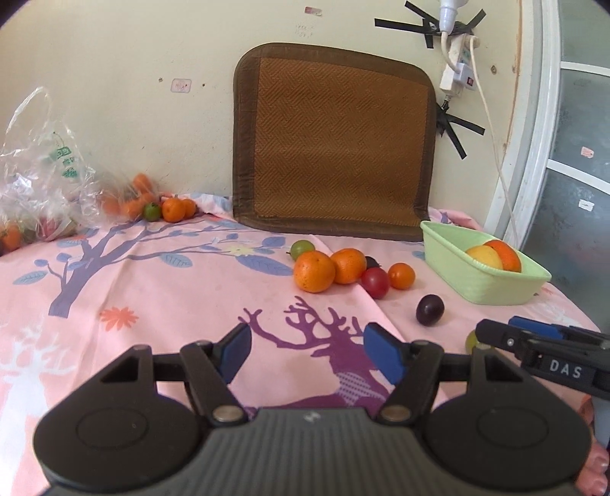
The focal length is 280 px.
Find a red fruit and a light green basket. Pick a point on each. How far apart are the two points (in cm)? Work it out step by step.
Red fruit: pixel (376, 281), depth ≈ 26.3 cm
Light green basket: pixel (481, 285), depth ≈ 27.6 cm
Gap across the image ≈ 12.9 cm
Depth gap = 27.6 - 26.3 = 1.3 cm
Total distance = √(gap across the image² + depth gap²) = √(12.9² + 1.3²) = 13.0 cm
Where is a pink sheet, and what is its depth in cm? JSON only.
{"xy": [81, 298], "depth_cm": 17.8}
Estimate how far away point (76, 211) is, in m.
0.277
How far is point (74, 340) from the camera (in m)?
0.141
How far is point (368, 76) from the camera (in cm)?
40.7
